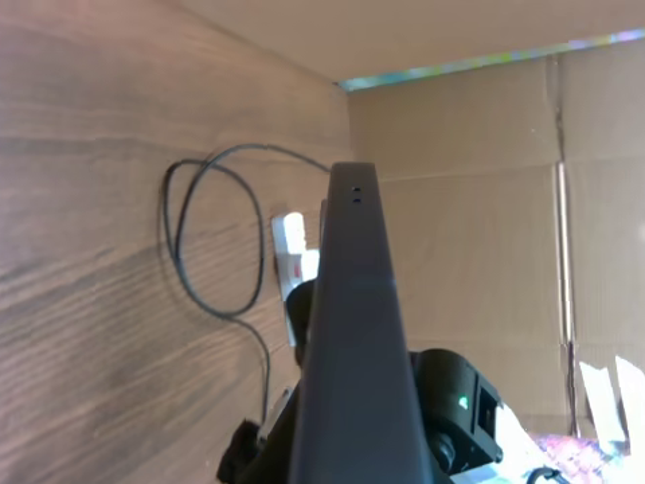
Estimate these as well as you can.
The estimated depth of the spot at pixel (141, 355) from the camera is 429 millimetres.
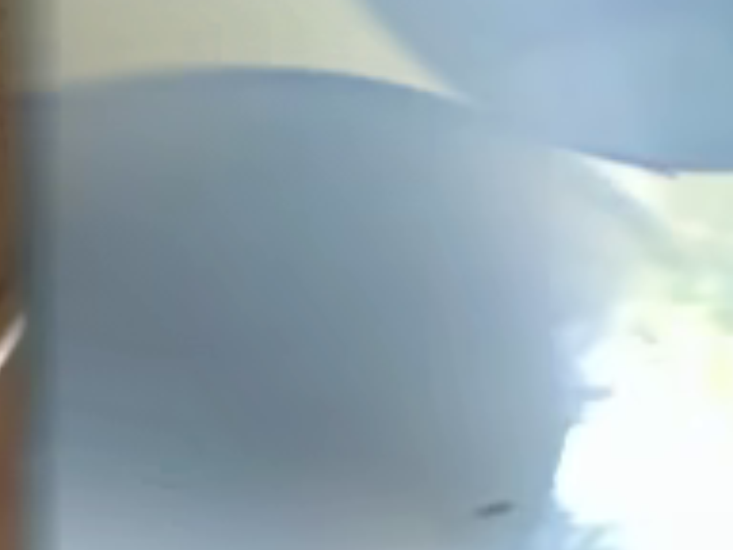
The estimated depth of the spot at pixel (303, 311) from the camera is 95 millimetres.
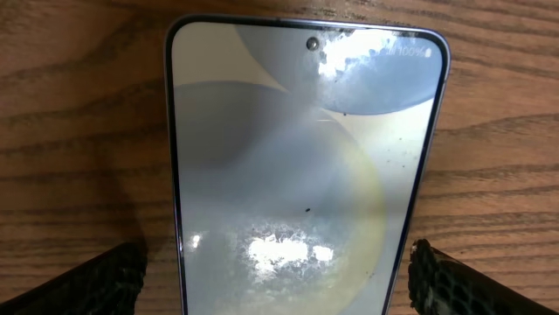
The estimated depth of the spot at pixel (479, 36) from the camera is 83 millimetres.
